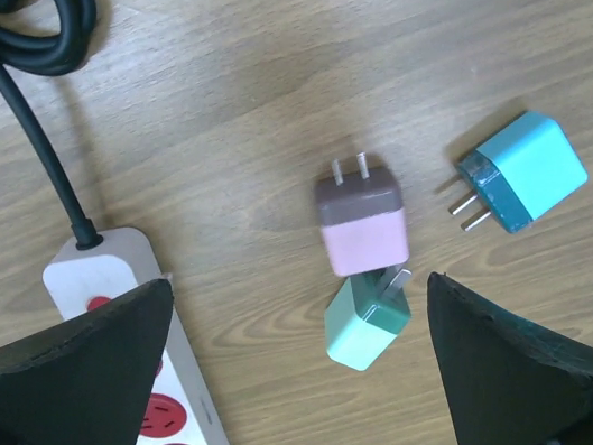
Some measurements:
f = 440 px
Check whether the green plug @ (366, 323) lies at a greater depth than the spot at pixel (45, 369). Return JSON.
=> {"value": true}
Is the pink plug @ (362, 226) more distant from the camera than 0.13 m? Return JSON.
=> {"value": true}
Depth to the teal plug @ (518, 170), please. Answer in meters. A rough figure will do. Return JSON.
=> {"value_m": 0.20}
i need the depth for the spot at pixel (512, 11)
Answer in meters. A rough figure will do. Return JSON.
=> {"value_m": 0.20}
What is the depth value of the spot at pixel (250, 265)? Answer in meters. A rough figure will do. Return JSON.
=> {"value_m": 0.25}
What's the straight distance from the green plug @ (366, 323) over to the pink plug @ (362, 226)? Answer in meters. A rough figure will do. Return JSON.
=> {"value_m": 0.05}
